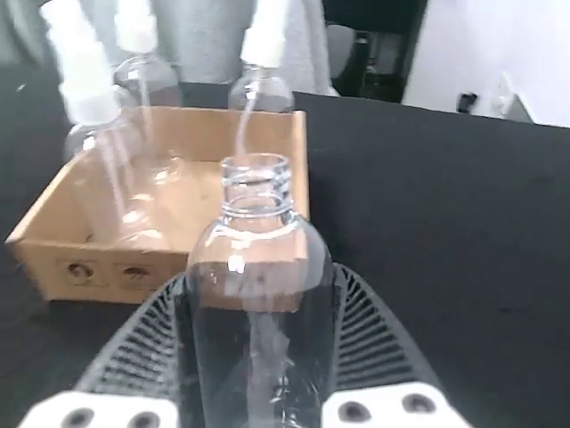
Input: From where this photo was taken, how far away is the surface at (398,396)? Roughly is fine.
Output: 8 centimeters
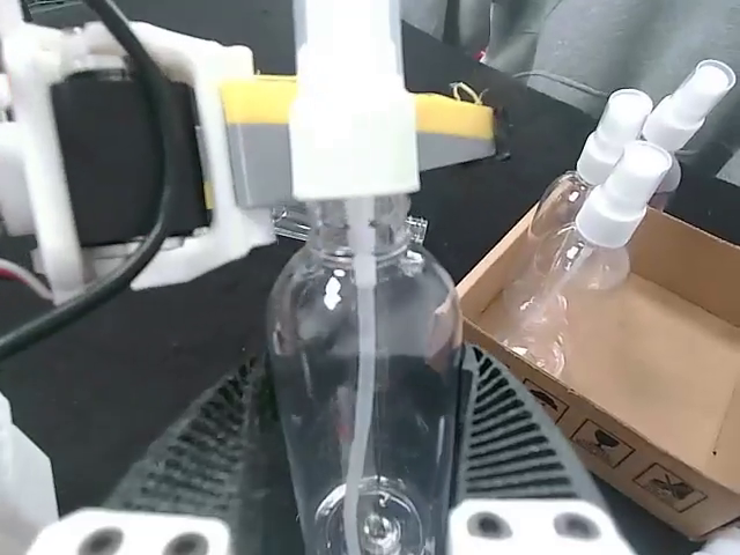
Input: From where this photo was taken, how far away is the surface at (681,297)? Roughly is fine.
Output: 33 centimeters
